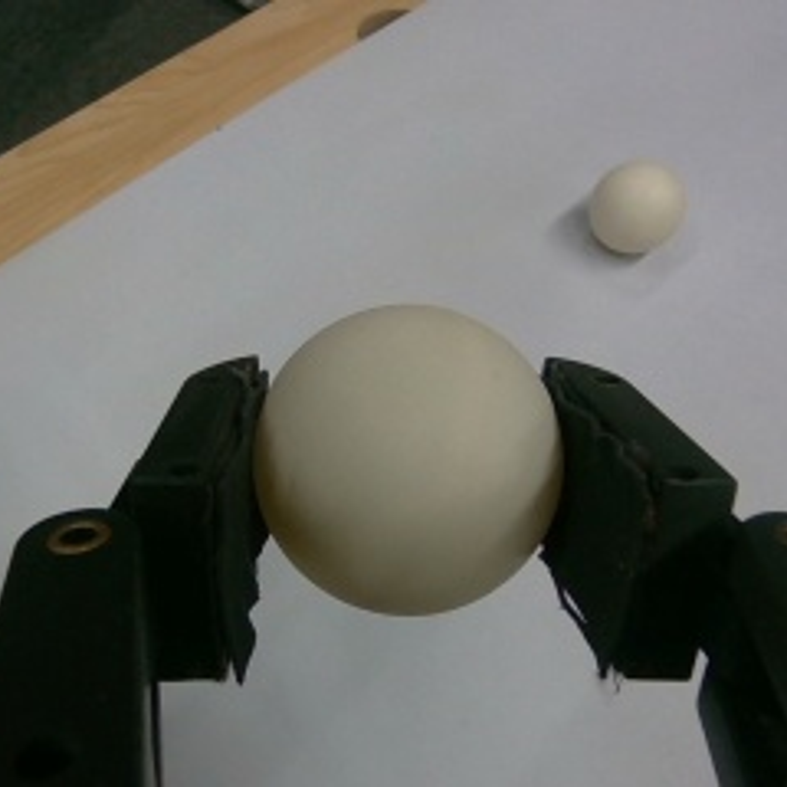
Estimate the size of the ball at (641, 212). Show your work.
True size ≈ 3.8 cm
Endpoints: (605, 175), (667, 238)
Apparent size = √((667 − 605)² + (238 − 175)²) = 88 px
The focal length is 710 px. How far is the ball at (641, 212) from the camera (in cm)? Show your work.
Distance = focal length × true size ÷ apparent size = 710 × 3.8 ÷ 88 = 30.7 cm
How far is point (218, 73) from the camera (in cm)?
44.2
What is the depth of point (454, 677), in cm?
23.8
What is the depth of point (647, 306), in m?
0.312
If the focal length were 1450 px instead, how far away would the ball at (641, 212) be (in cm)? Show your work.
Distance = focal length × true size ÷ apparent size = 1450 × 3.8 ÷ 88 = 62.6 cm
